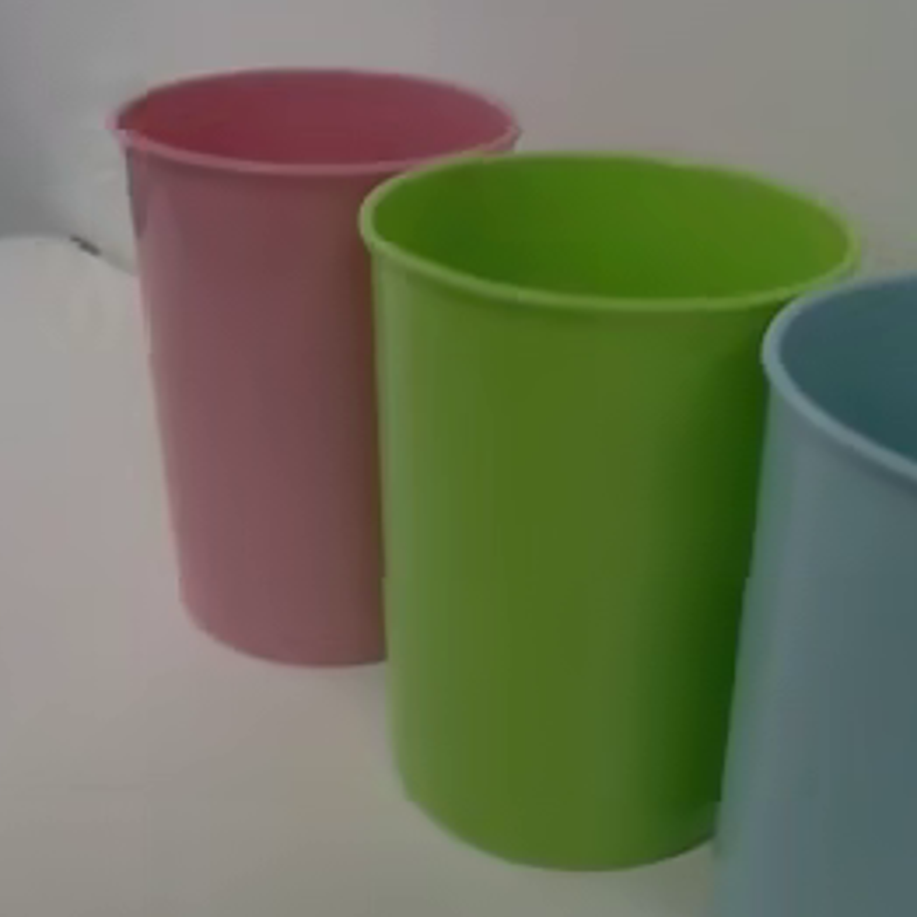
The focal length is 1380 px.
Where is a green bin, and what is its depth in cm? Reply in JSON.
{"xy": [572, 411], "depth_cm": 40.2}
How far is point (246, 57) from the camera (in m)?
0.823
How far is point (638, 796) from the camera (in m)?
0.490
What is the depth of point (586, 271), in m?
0.531
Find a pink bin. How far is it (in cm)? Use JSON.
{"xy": [257, 278], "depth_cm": 51.3}
